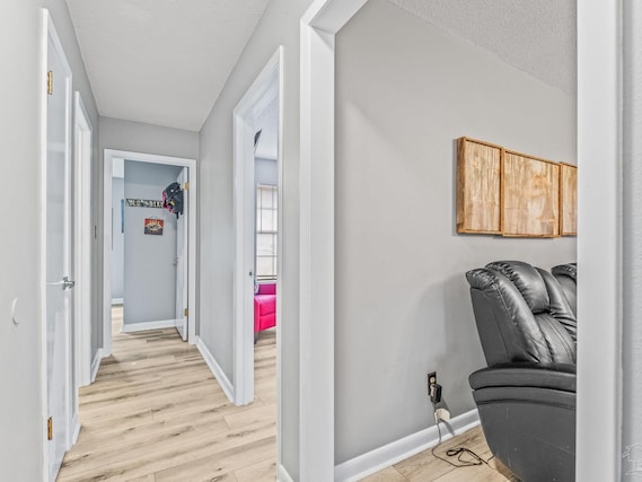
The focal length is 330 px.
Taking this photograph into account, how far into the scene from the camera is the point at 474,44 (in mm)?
2087

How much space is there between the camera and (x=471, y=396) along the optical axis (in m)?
2.06

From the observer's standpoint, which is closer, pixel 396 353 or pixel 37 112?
pixel 37 112

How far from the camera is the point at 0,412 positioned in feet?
3.05

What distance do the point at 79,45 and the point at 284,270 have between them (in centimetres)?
215

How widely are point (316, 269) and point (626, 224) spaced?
1.04 meters

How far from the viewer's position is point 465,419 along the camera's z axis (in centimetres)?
202

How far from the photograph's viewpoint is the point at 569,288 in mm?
1875

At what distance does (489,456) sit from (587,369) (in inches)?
65.5

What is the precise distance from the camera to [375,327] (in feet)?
5.53

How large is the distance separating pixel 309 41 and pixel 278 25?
1.49ft

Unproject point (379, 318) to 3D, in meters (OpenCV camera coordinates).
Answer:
(0.31, 0.41, 1.70)

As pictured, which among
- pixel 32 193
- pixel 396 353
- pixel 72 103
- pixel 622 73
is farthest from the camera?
pixel 72 103

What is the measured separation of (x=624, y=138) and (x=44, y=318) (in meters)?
1.87

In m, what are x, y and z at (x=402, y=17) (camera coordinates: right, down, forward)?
(0.44, -1.21, 1.77)

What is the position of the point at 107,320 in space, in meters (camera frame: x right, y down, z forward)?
(-2.16, 0.80, 3.35)

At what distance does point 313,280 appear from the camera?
139 cm

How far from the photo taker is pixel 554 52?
2.23 meters

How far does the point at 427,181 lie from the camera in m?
1.86

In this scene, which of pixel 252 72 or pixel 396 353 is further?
pixel 252 72

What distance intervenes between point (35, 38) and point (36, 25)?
0.21 ft

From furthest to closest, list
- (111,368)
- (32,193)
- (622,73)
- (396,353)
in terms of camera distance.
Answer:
(111,368), (396,353), (32,193), (622,73)

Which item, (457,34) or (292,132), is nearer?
(292,132)
